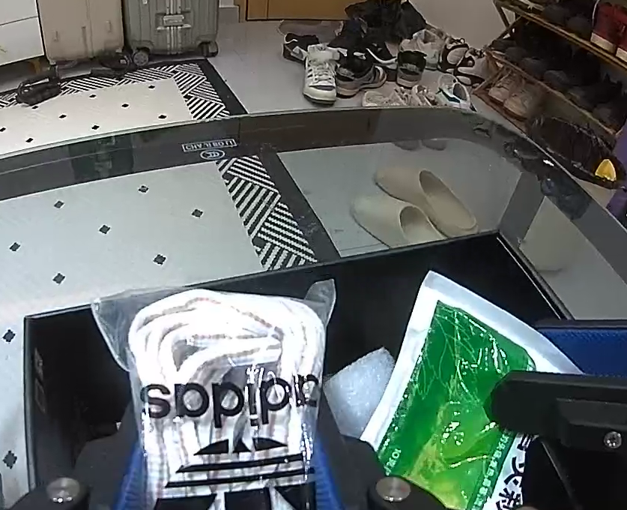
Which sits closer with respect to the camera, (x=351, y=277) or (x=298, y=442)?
(x=298, y=442)

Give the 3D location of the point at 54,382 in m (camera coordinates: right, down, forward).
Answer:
(-0.074, 0.037, 0.115)

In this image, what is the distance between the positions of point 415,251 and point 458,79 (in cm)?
180.9

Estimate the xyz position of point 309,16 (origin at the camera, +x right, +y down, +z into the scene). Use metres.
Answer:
(0.024, -1.210, 2.123)

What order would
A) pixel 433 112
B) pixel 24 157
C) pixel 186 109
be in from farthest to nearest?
pixel 186 109 → pixel 433 112 → pixel 24 157

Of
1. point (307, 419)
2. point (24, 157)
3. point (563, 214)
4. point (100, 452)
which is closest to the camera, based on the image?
point (100, 452)

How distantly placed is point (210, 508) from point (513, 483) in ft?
0.294

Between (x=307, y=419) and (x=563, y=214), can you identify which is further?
(x=563, y=214)

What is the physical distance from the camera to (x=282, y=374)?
0.360ft

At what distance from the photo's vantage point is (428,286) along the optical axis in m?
0.141

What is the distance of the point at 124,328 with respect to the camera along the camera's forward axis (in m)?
0.106

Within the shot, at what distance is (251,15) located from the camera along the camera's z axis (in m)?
2.009

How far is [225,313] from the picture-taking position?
115mm

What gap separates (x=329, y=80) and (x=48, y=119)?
87.4 cm

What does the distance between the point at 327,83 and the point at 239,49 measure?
1.748 feet

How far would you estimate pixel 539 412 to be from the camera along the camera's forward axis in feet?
0.363

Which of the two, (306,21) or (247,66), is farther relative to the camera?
(306,21)

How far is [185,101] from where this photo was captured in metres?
1.300

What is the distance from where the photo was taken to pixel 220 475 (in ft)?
0.299

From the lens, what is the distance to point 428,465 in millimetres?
119

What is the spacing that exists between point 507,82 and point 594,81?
403mm

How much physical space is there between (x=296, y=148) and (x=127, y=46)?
1419mm

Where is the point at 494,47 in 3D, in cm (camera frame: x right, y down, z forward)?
(72.6, -79.4, 156.2)
